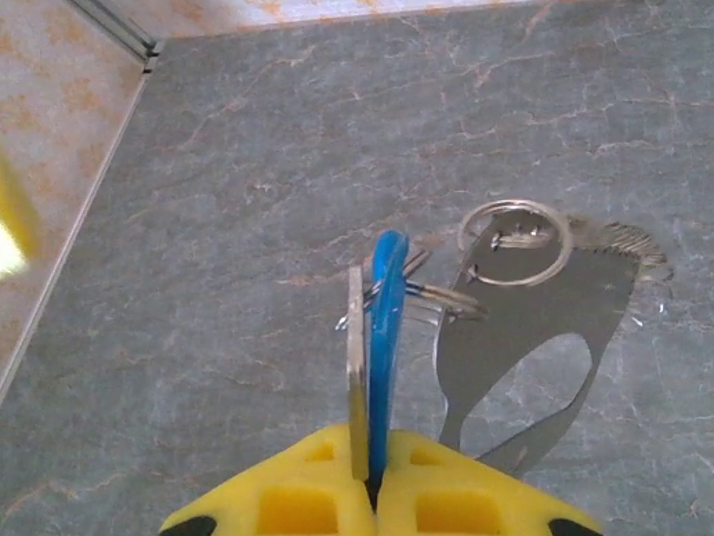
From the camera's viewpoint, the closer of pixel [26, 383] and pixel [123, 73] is pixel [26, 383].
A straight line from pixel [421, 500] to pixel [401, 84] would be 52.3 centimetres long.
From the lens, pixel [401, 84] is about 54.5 centimetres away.
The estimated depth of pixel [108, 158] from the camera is 75.5 centimetres.
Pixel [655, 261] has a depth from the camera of 37.5 centimetres.
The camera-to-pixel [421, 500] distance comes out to 7.0 centimetres.
